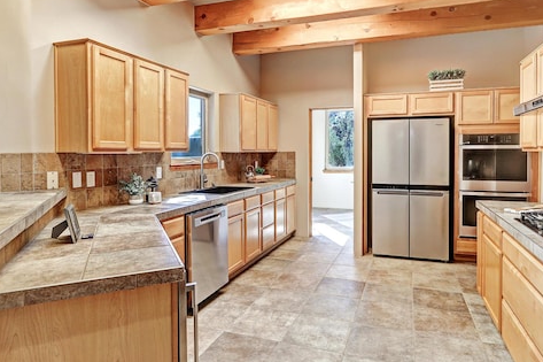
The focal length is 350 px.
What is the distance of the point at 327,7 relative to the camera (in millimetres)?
3460

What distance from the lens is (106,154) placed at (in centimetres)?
301

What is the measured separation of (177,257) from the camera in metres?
1.50

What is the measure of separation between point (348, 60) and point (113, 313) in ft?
16.1

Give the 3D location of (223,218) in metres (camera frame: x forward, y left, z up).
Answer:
(3.48, 0.46, -0.36)

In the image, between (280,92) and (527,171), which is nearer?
(527,171)

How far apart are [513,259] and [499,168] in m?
2.36

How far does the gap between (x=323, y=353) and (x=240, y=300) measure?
1.10m

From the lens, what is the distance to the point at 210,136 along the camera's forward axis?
15.2ft

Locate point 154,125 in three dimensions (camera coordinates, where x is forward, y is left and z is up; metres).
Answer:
(3.07, 1.01, 0.48)

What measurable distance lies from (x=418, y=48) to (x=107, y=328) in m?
5.11

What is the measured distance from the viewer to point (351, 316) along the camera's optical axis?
9.81 feet

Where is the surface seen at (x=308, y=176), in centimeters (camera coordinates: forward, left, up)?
(561, -60, 8)

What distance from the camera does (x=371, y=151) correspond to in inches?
184

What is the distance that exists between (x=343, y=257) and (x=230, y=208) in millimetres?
1843

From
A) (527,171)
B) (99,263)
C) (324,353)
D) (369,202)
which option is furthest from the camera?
(369,202)

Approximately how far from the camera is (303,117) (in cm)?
556

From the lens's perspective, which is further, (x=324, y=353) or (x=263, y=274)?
(x=263, y=274)

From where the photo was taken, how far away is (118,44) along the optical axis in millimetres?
3062

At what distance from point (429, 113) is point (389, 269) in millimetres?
2036

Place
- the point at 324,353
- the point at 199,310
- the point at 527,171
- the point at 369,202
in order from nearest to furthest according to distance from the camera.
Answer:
the point at 324,353 < the point at 199,310 < the point at 527,171 < the point at 369,202

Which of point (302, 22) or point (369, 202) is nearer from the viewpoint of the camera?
point (302, 22)

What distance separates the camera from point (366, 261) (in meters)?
4.50
